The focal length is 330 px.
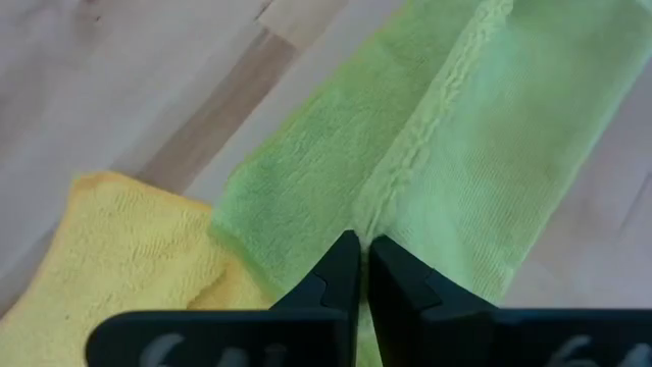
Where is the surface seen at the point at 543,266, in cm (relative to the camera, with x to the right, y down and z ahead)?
(12.3, 4.7, 18.3)

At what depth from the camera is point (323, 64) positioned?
20.2 cm

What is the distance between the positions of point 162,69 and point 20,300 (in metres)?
0.141

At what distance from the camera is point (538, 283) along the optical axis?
18.1 cm

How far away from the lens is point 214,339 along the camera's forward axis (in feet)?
0.117

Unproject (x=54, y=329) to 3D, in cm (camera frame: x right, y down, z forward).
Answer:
(-13.2, 7.1, 16.0)

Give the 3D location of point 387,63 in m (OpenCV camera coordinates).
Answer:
(0.036, -0.071, 0.195)

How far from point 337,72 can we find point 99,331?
186 mm

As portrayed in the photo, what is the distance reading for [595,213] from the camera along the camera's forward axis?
0.191 metres

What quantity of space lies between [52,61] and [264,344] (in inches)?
9.38

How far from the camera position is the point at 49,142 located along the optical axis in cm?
18.5

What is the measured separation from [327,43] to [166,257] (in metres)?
0.154

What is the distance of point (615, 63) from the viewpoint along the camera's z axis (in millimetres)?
207

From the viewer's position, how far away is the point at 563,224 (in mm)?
189

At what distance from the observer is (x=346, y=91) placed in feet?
0.627

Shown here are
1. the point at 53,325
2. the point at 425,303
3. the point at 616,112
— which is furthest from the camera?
the point at 616,112

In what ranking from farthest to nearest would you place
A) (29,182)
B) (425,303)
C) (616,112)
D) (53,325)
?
(616,112)
(29,182)
(53,325)
(425,303)

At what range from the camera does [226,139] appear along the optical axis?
0.623 feet

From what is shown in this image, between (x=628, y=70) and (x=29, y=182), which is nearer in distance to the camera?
(x=29, y=182)

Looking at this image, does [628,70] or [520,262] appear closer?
[520,262]

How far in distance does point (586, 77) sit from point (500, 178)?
91mm

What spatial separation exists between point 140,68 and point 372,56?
138 millimetres
